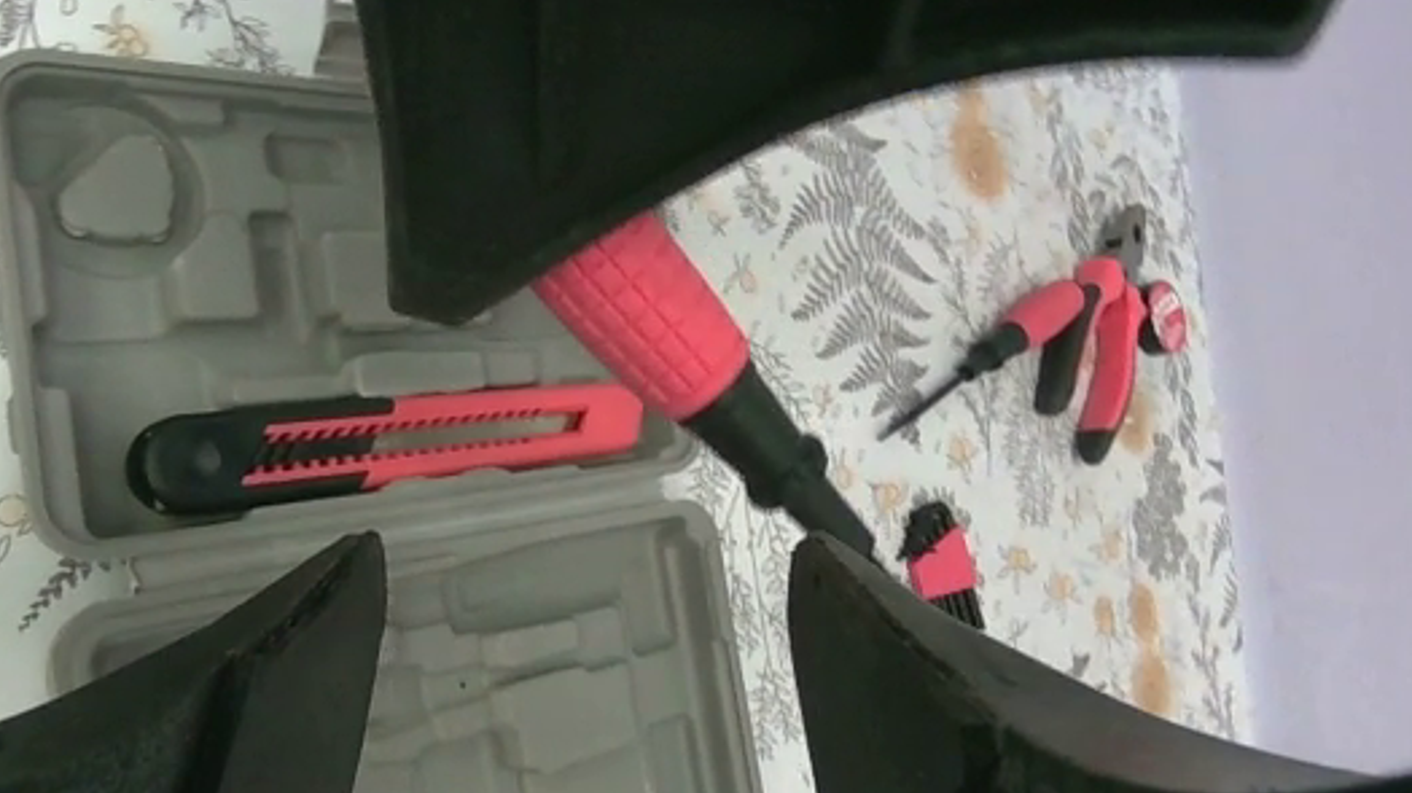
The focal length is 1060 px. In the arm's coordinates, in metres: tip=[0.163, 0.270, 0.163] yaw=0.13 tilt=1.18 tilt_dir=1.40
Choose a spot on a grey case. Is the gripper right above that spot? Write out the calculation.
Grey case: pixel (558, 775)
Where the gripper would land: (238, 594)
Error right in the image ≈ 0.094 m
Error up in the image ≈ -0.051 m
Image right, in the arm's axes = (cos(yaw), sin(yaw)) = (cos(0.13), sin(0.13)) = (0.992, 0.130)
Image up, in the arm's axes = (-sin(yaw), cos(yaw)) = (-0.130, 0.992)
Move = error right * image right + error up * image up = 0.094 * (0.992, 0.130) + (-0.051) * (-0.130, 0.992) = (0.100, -0.038) m
Goal = tip + move = (0.163, 0.270) + (0.100, -0.038) = (0.263, 0.232) m
Length of the move = sqrt(0.100^2 + (-0.038)^2) = 0.107 m
Lined up (within 0.02 m)? 0.107 >= 0.02, so no
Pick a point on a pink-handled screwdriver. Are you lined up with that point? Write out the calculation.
Pink-handled screwdriver: pixel (641, 305)
Where the gripper would land: (238, 594)
Error right in the image ≈ 0.009 m
Error up in the image ≈ 0.038 m
Image right, in the arm's axes = (cos(yaw), sin(yaw)) = (cos(0.13), sin(0.13)) = (0.992, 0.130)
Image up, in the arm's axes = (-sin(yaw), cos(yaw)) = (-0.130, 0.992)
Move = error right * image right + error up * image up = 0.009 * (0.992, 0.130) + 0.038 * (-0.130, 0.992) = (0.004, 0.039) m
Goal = tip + move = (0.163, 0.270) + (0.004, 0.039) = (0.167, 0.309) m
Length of the move = sqrt(0.004^2 + 0.039^2) = 0.039 m
Lined up (within 0.02 m)? 0.039 >= 0.02, so no
